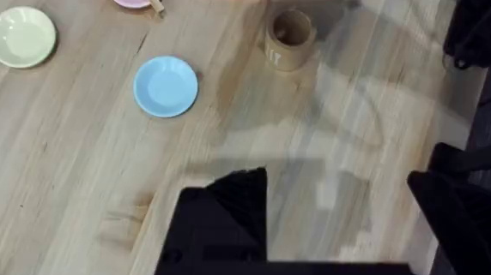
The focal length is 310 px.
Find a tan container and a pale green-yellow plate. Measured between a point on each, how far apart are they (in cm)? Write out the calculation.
Tan container: at (288, 54), depth ~ 36.5 cm
Pale green-yellow plate: at (25, 27), depth ~ 39.3 cm
Offset in the image plane ~ 33.3 cm
Depth offset = 39.3 - 36.5 = 2.8 cm
Total distance = sqrt(offset in the image plane**2 + depth offset**2) = sqrt(33.3**2 + 2.8**2) = 33.4 cm
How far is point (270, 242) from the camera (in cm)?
38.8
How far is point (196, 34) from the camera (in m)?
0.412
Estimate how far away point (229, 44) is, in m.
0.413
